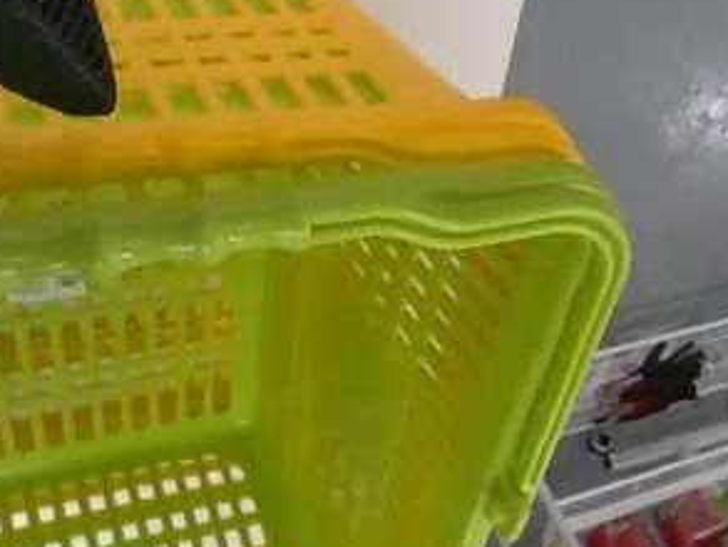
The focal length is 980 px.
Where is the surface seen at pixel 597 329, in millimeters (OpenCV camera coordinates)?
(65, 15, 266)

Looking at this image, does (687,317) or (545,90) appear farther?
(687,317)

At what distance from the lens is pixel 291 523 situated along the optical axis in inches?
19.97

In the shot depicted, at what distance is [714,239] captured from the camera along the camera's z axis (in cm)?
193.1

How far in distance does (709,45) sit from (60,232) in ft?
4.991

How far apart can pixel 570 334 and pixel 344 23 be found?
0.118 metres

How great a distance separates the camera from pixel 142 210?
0.659ft

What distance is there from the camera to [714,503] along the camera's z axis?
1755 mm

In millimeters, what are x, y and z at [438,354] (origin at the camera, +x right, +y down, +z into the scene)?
(26, 28, 336)

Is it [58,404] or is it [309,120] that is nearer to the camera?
[309,120]

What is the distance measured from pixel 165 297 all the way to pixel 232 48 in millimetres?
210

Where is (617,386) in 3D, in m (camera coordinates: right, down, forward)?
(0.504, 0.225, 1.892)

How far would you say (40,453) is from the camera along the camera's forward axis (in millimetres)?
505

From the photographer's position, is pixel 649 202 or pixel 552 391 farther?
pixel 649 202

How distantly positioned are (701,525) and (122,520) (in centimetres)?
144.5

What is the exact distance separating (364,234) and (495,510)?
0.142 metres

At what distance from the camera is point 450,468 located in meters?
0.342

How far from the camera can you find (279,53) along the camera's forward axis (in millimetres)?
282

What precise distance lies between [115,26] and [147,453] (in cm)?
29.3

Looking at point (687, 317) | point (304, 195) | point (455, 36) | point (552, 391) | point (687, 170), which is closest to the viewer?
point (304, 195)

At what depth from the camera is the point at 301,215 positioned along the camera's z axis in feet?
0.675

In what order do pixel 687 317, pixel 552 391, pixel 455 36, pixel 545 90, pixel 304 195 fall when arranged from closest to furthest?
1. pixel 304 195
2. pixel 552 391
3. pixel 455 36
4. pixel 545 90
5. pixel 687 317

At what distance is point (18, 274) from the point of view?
190 mm
